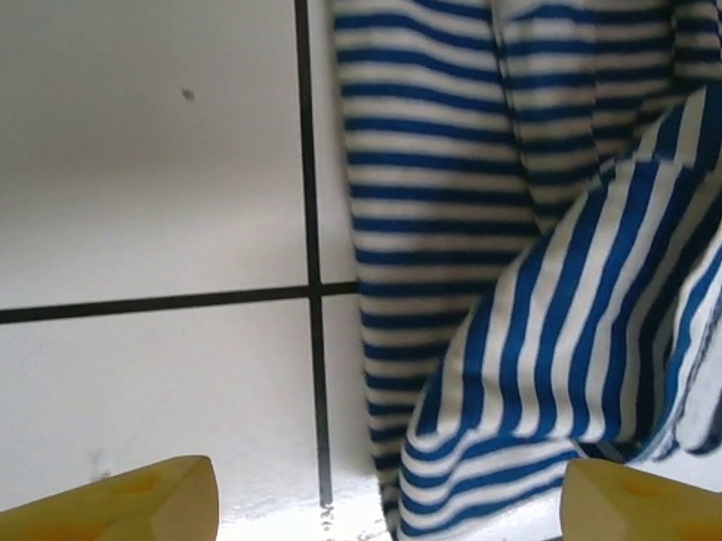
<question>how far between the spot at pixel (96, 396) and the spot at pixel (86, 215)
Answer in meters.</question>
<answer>About 0.048 m, straight-line.</answer>
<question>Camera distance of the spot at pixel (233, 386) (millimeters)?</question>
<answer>Estimated at 169 mm.</answer>
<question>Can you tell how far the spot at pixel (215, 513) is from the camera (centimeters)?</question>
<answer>That's 9.4 cm.</answer>
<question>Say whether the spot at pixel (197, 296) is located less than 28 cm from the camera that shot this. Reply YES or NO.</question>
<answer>YES</answer>
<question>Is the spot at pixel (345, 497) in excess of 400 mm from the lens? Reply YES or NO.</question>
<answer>NO</answer>
